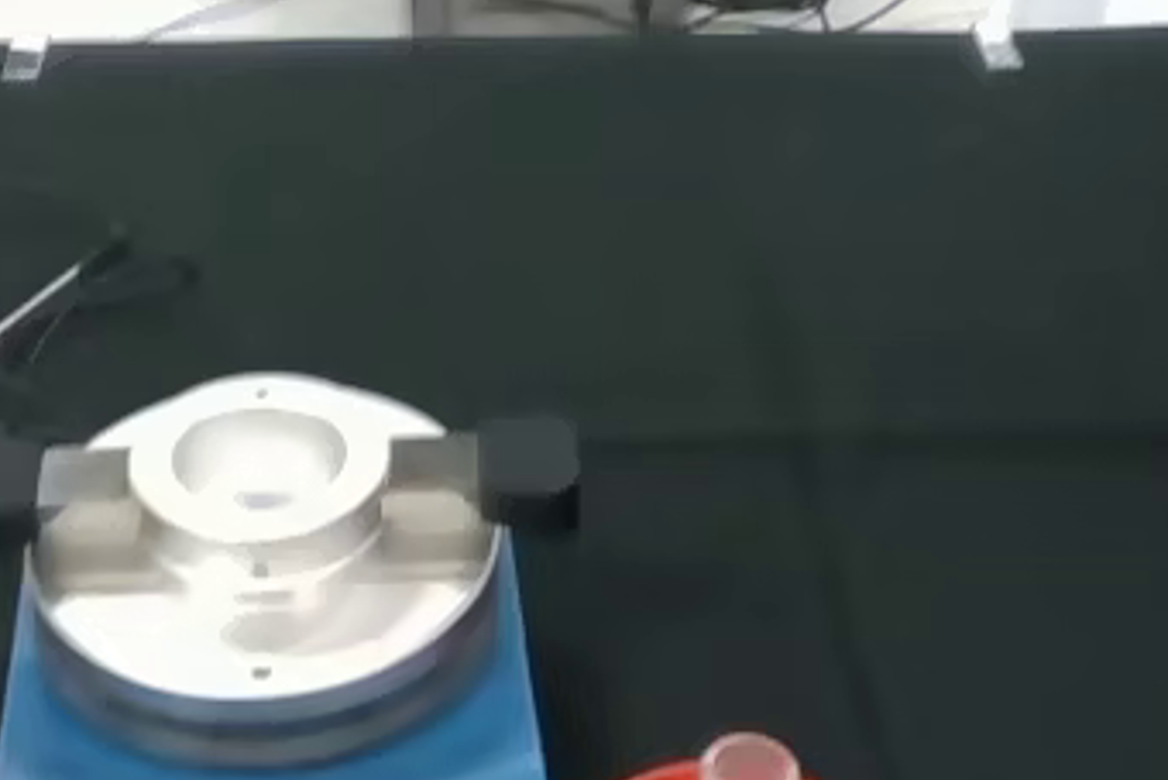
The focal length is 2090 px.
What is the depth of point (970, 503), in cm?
79.2
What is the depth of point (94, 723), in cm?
60.4
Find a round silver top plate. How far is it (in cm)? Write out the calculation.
Pixel: (242, 589)
Opposite edges: (63, 642), (402, 492)
Size in pixels = √((402 - 63)² + (642 - 492)²) = 371 px
Physical size ≈ 10.6 cm
Depth = focal length × physical size / size in pixels = 2090 × 10.6 / 371 = 59.7 cm
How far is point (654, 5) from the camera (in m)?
2.551
